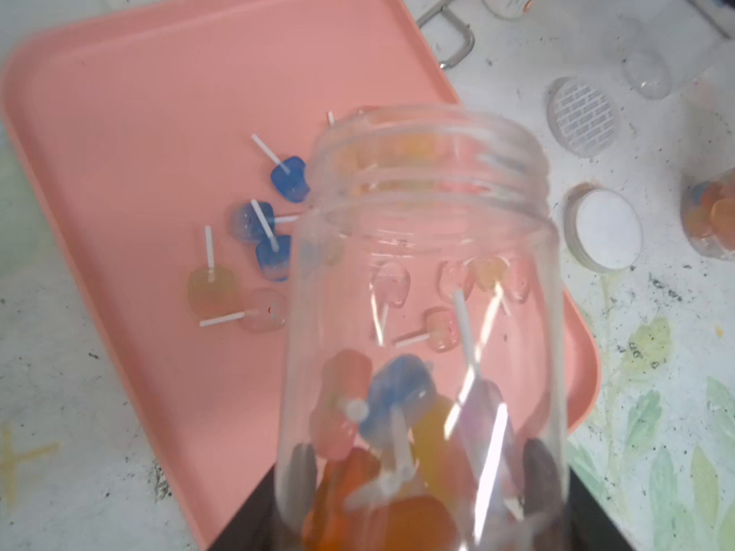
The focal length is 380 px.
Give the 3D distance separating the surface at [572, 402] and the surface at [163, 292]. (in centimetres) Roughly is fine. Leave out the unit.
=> 23
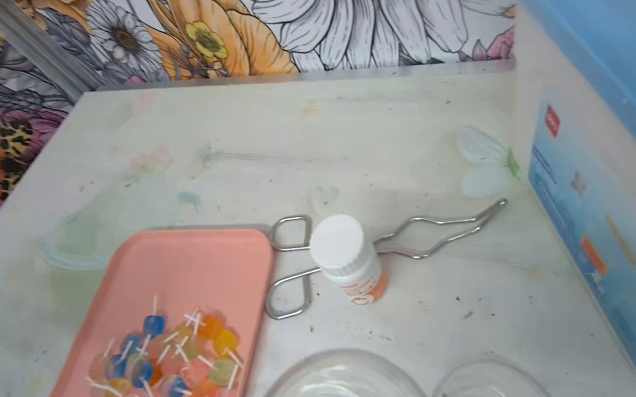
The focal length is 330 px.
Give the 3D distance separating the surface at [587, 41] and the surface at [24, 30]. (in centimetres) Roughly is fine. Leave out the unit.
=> 84
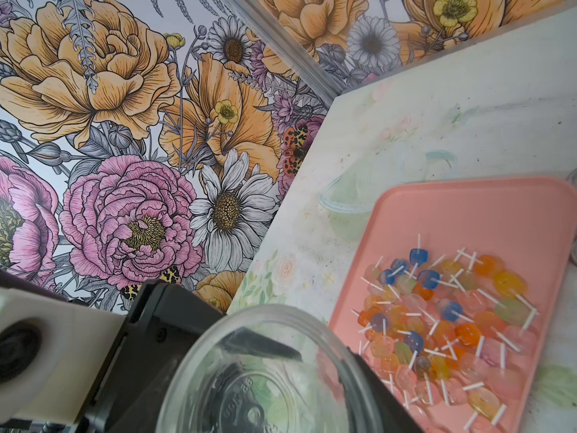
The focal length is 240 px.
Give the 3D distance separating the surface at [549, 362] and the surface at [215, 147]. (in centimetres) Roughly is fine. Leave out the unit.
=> 67
